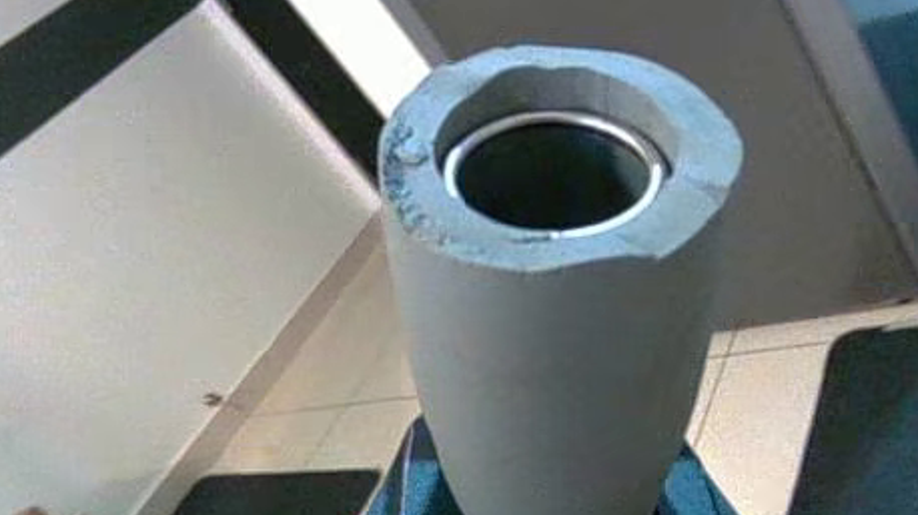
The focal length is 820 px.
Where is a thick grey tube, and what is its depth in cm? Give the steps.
Position in the image: (556, 337)
Opposite edges: (396, 288), (706, 342)
Size in the image = sqrt((706 - 396)**2 + (342 - 288)**2) = 315 px
Actual size ~ 2.4 cm
Depth = focal length * actual size / size in the image = 820 * 2.4 / 315 = 6.2 cm
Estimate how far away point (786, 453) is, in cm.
107.8
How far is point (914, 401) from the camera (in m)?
1.014
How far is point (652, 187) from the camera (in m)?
0.066
